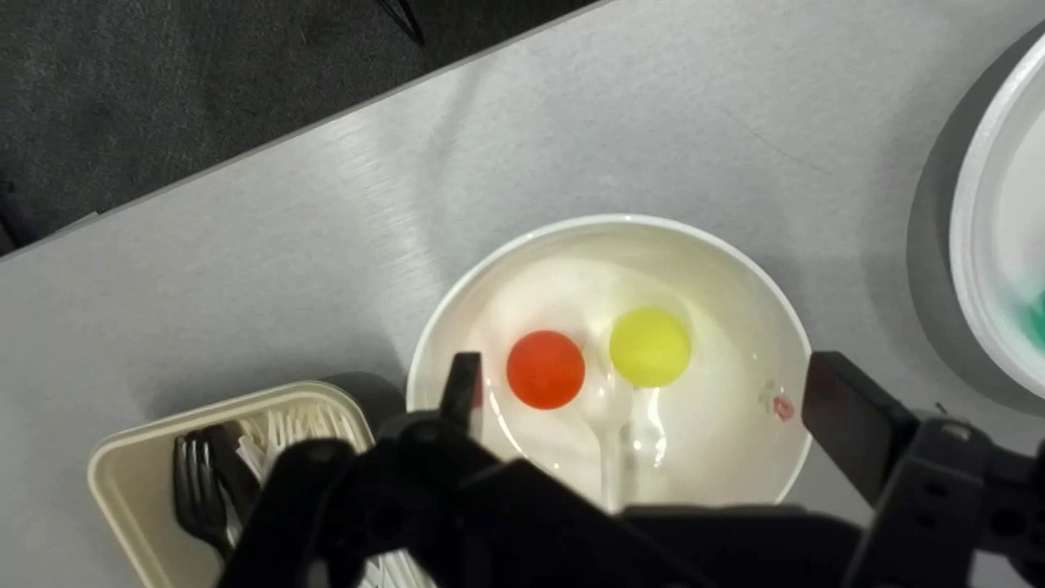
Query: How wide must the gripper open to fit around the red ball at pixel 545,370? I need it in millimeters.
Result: 39
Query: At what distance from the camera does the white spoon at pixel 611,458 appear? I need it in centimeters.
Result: 30.8
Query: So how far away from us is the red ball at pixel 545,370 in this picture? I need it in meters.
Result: 0.294
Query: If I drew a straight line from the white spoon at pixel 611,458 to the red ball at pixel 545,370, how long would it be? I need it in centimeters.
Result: 6.0
